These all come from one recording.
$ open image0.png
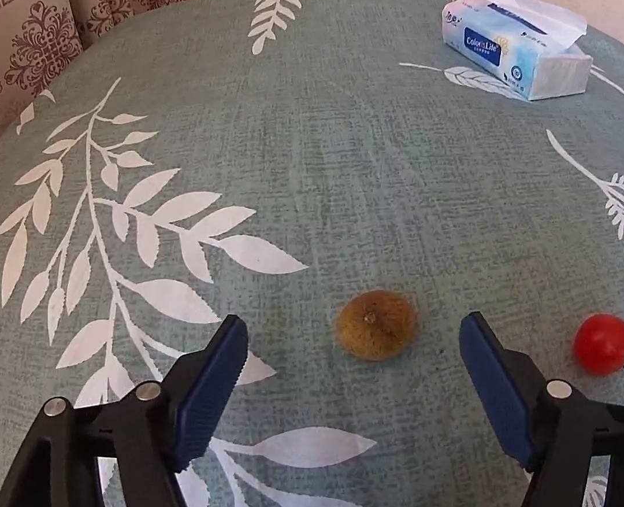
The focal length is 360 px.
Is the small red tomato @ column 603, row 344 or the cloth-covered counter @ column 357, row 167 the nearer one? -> The small red tomato.
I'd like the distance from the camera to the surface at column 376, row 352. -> 11.7 cm.
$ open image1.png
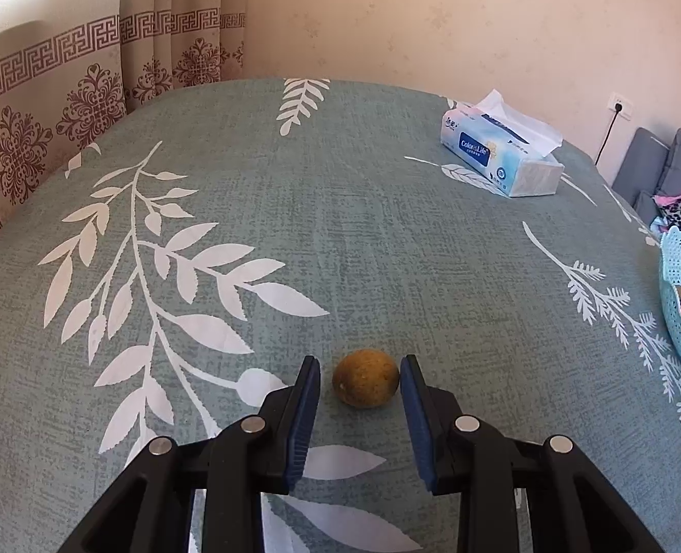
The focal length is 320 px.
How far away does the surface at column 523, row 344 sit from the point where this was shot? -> 15.8 cm.
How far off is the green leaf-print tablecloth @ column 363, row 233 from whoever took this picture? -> 20.8 cm.
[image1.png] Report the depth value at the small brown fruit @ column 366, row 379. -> 12.1 cm.
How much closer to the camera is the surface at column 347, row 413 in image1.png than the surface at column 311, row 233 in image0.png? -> 3.8 cm.
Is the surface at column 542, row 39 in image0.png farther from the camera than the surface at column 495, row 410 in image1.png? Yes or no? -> Yes.
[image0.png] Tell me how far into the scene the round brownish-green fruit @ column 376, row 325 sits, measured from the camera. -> 11.6 cm.
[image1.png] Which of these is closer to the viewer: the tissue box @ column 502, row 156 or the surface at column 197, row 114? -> The tissue box @ column 502, row 156.
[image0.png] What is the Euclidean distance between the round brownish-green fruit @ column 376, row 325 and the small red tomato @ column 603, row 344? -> 9.2 cm.
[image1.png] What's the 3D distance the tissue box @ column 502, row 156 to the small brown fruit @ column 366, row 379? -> 25.2 cm.
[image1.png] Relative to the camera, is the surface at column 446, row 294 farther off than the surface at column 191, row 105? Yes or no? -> No.
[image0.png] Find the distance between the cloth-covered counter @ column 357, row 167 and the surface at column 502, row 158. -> 9.0 cm.
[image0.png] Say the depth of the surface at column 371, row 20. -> 30.3 cm.
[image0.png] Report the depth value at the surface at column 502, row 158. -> 18.7 cm.
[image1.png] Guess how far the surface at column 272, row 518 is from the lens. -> 9.2 cm.
